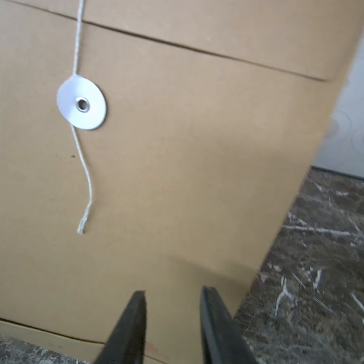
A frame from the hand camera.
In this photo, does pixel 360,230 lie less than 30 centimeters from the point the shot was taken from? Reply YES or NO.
NO
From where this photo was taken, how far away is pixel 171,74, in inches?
Depth: 3.8 inches.
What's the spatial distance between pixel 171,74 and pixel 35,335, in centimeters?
My estimate is 25.8 centimeters.
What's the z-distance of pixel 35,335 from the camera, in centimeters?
Estimated at 20.2 centimeters.
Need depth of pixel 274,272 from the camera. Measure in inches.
The depth is 16.8 inches.
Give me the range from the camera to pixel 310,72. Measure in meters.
I'd estimate 0.090 meters.
